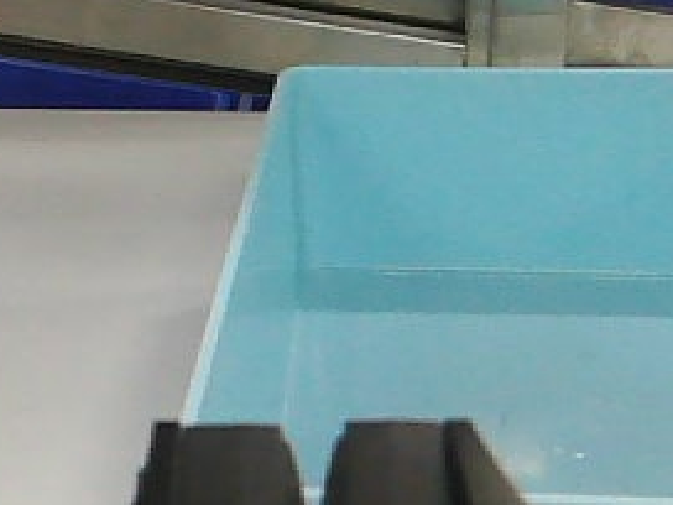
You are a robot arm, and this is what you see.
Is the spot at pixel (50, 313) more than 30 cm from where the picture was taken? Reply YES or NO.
YES
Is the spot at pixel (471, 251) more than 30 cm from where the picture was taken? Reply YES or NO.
YES
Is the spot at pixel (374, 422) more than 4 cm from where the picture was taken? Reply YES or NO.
YES
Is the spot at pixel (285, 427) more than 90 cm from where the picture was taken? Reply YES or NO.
NO
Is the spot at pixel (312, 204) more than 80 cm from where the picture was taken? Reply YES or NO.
NO
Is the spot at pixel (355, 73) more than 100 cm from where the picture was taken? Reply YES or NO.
NO
